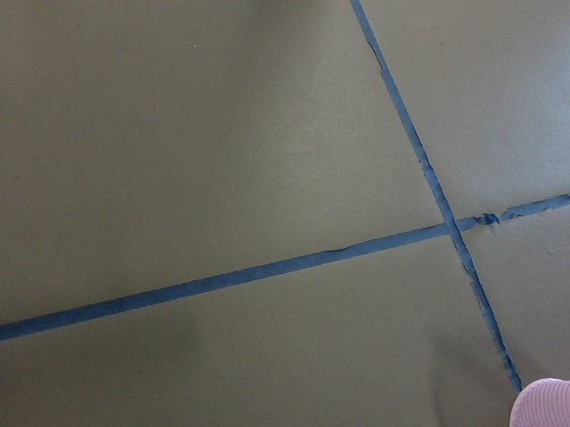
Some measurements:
**Question:** What's the depth to the spot at pixel <251, 200>? A rough figure will do.
**Answer:** Relative to the camera, the spot at pixel <251, 200> sits at a depth of 329 millimetres.

**Question:** I need to know if the spot at pixel <479, 327> is closer than 170 millimetres to the camera. (yes/no)
**Answer:** No.

**Question:** What's the camera depth reading for the spot at pixel <333, 246>? A rough figure will do.
**Answer:** In camera coordinates, the spot at pixel <333, 246> has a depth of 325 millimetres.

**Question:** Does the spot at pixel <93, 87> lie farther from the camera than the spot at pixel <523, 121>? (yes/no)
**Answer:** No.

**Question:** I want to know how far the spot at pixel <327, 151> is from the camera. A rough figure will do.
**Answer:** The distance from the camera to the spot at pixel <327, 151> is 355 millimetres.

